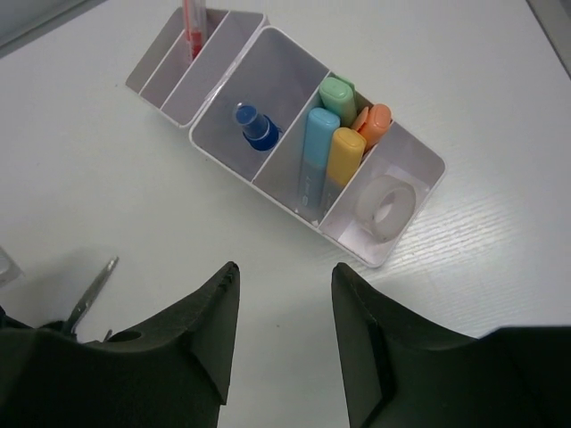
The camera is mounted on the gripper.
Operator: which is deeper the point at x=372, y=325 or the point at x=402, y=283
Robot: The point at x=402, y=283
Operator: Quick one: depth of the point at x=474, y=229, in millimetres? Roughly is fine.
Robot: ~296 millimetres
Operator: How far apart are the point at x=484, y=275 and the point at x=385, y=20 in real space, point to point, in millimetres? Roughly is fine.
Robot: ~262 millimetres
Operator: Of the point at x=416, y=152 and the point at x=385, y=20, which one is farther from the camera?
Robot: The point at x=385, y=20
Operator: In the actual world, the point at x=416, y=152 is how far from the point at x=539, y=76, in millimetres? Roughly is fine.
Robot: ~150 millimetres
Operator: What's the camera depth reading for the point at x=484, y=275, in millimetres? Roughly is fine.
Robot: ~288 millimetres
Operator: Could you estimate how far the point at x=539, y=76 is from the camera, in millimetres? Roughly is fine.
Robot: ~303 millimetres
